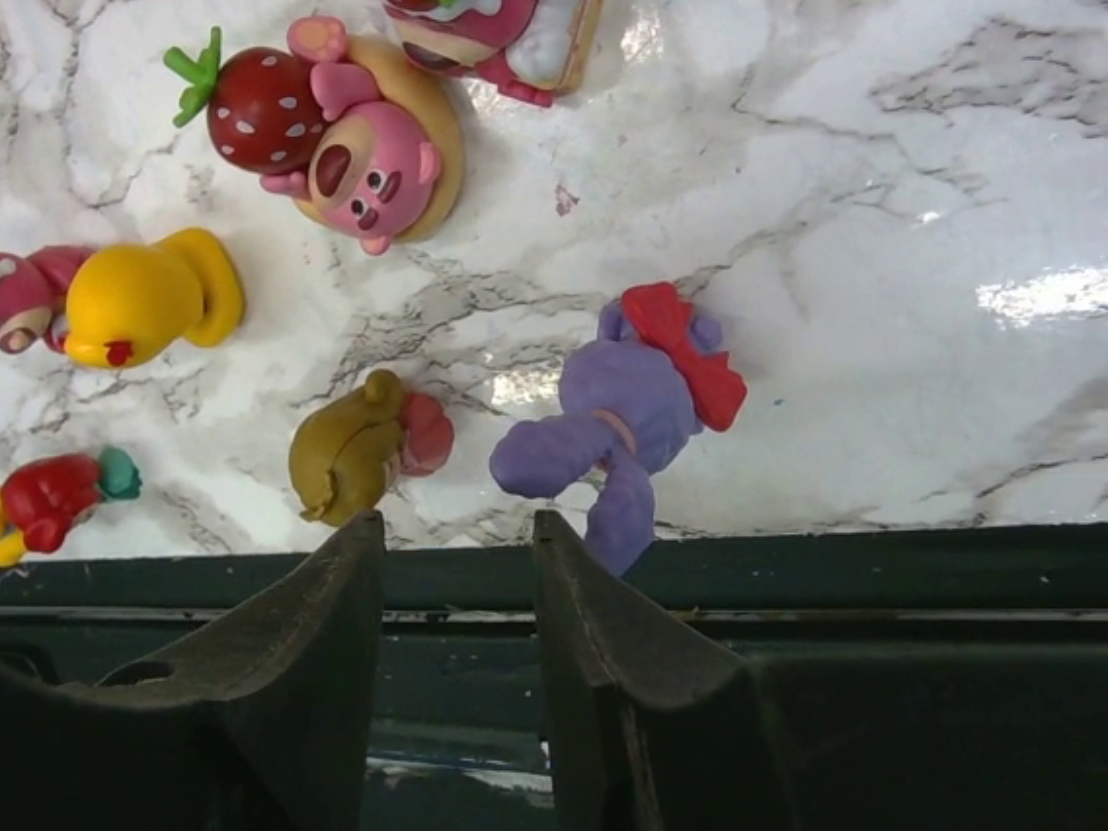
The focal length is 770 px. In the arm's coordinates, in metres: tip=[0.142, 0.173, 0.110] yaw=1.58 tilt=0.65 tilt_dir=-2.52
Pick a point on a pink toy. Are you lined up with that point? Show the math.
Pink toy: pixel (0, 299)
Where the gripper would land if it went straight down: (597, 391)
Offset right in the image ≈ -0.190 m
Offset up in the image ≈ 0.025 m
Image right, in the arm's axes = (cos(yaw), sin(yaw)) = (cos(1.58), sin(1.58)) = (-0.009, 1.000)
Image up, in the arm's axes = (-sin(yaw), cos(yaw)) = (-1.000, -0.009)
Move = offset right * image right + offset up * image up = -0.190 * (-0.009, 1.000) + 0.025 * (-1.000, -0.009) = (-0.023, -0.190) m
Goal = tip + move = (0.142, 0.173) + (-0.023, -0.190) = (0.119, -0.017) m
Distance to move = sqrt((-0.023)^2 + (-0.190)^2) = 0.191 m
Lined up (within 0.02 m)? 0.191 >= 0.02, so no
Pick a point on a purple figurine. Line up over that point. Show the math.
Purple figurine: pixel (642, 387)
Where the gripper would land if it went straight down: (597, 391)
Offset right in the image ≈ 0.023 m
Offset up in the image ≈ 0.017 m
Image right, in the arm's axes = (cos(yaw), sin(yaw)) = (cos(1.58), sin(1.58)) = (-0.009, 1.000)
Image up, in the arm's axes = (-sin(yaw), cos(yaw)) = (-1.000, -0.009)
Move = offset right * image right + offset up * image up = 0.023 * (-0.009, 1.000) + 0.017 * (-1.000, -0.009) = (-0.017, 0.023) m
Goal = tip + move = (0.142, 0.173) + (-0.017, 0.023) = (0.125, 0.196) m
Distance to move = sqrt((-0.017)^2 + 0.023^2) = 0.029 m
Lined up already (within 0.02 m)? 0.029 >= 0.02, so no
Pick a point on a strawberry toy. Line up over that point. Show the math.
Strawberry toy: pixel (264, 114)
Where the gripper would land if it went straight down: (597, 391)
Offset right in the image ≈ -0.070 m
Offset up in the image ≈ 0.079 m
Image right, in the arm's axes = (cos(yaw), sin(yaw)) = (cos(1.58), sin(1.58)) = (-0.009, 1.000)
Image up, in the arm's axes = (-sin(yaw), cos(yaw)) = (-1.000, -0.009)
Move = offset right * image right + offset up * image up = -0.070 * (-0.009, 1.000) + 0.079 * (-1.000, -0.009) = (-0.078, -0.071) m
Goal = tip + move = (0.142, 0.173) + (-0.078, -0.071) = (0.064, 0.102) m
Distance to move = sqrt((-0.078)^2 + (-0.071)^2) = 0.105 m
Lined up already (within 0.02 m)? 0.105 >= 0.02, so no
